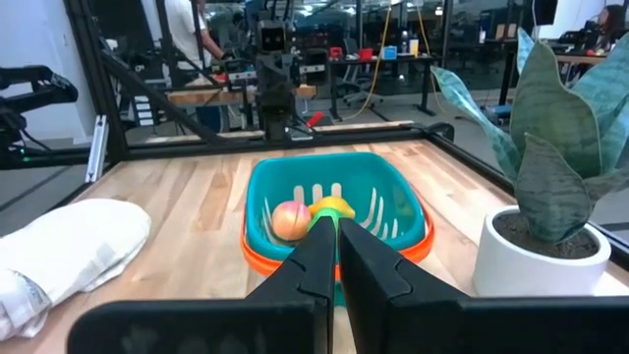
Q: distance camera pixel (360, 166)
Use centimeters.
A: 52.9 cm.
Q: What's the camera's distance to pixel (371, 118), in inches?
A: 140.3 in.
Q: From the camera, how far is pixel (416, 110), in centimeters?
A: 372.1 cm.
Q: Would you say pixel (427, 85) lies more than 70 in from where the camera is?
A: Yes.
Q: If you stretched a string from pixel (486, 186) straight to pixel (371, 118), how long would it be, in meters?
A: 2.990 m.
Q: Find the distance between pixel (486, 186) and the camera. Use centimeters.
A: 66.5 cm.
